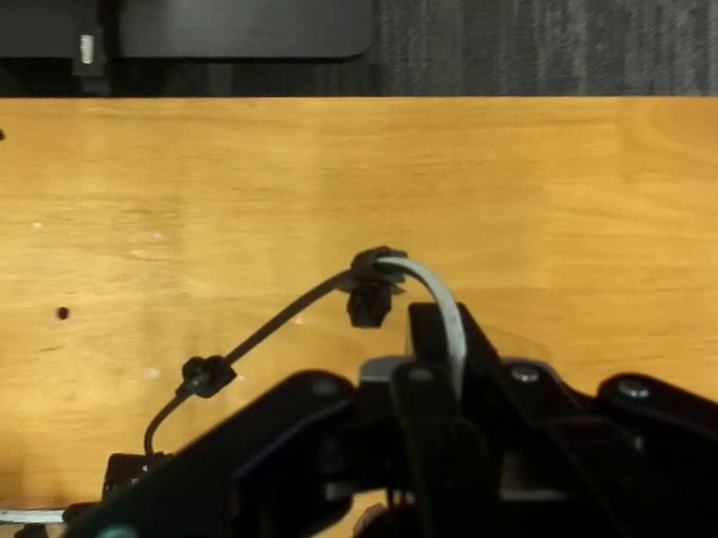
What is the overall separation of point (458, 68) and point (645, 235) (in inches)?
37.69

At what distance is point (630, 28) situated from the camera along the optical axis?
4.772ft

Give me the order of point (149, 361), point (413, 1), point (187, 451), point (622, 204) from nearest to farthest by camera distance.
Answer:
1. point (187, 451)
2. point (149, 361)
3. point (622, 204)
4. point (413, 1)

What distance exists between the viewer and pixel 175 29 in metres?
0.492

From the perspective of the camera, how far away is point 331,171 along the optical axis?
49.2 cm

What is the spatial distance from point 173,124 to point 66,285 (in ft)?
0.461

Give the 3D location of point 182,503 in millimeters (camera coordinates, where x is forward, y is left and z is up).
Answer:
(89, 24, -33)

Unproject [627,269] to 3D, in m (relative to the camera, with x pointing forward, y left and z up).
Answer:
(0.519, -0.207, 0.000)

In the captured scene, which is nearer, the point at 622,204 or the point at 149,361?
the point at 149,361

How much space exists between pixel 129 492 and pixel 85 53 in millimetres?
444

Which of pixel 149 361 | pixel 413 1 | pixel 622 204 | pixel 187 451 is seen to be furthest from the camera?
pixel 413 1

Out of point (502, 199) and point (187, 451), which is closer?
point (187, 451)

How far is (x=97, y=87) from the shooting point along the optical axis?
0.483 meters

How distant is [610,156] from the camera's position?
52.0 cm

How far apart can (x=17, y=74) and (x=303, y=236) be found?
25.7cm

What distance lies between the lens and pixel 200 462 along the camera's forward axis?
3.84 inches

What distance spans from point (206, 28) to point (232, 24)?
20mm

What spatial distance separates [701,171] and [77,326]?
49.0cm

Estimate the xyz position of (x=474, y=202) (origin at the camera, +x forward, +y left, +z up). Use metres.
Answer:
(0.504, -0.087, 0.051)

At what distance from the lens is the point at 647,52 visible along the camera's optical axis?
1461 millimetres

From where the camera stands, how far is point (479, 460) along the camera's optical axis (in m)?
0.094

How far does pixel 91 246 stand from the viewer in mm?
467
